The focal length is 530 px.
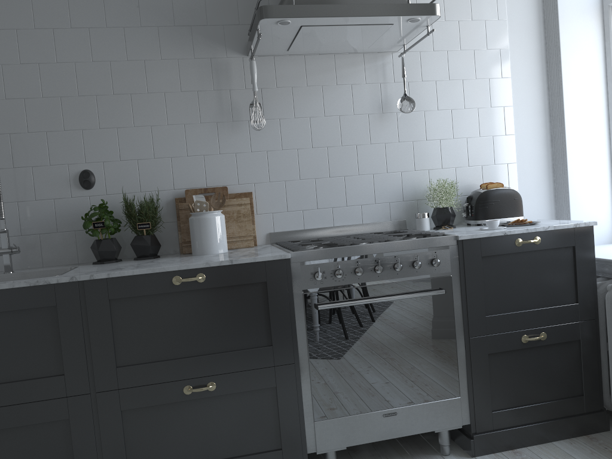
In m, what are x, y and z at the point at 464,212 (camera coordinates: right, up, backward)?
(0.90, 0.10, -3.00)

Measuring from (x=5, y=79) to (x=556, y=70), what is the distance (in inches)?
118

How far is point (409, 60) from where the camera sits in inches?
117

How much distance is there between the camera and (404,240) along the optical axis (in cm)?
237

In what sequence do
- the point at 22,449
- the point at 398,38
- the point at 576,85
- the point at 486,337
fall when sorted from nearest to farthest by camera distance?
the point at 22,449
the point at 486,337
the point at 398,38
the point at 576,85

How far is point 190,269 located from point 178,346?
1.07 feet

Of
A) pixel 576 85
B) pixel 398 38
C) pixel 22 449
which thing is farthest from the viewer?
pixel 576 85

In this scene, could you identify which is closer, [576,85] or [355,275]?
[355,275]

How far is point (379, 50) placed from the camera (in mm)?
2910

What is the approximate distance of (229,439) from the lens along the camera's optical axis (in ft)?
7.36

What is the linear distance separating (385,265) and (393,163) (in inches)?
32.9

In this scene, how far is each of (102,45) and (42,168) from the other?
2.23ft

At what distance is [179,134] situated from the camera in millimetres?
2746

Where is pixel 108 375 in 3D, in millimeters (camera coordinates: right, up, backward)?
(-793, -587, -2128)

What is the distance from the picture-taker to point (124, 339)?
2.15 metres

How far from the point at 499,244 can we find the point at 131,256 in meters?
1.81

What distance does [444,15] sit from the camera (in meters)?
3.02

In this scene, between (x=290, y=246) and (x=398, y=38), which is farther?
(x=398, y=38)

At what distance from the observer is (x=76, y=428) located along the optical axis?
2.11m

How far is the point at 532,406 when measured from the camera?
2518mm

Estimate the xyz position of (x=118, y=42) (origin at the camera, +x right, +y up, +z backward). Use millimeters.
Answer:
(-947, 944, -2670)

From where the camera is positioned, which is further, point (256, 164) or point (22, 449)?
point (256, 164)

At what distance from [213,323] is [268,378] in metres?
0.33
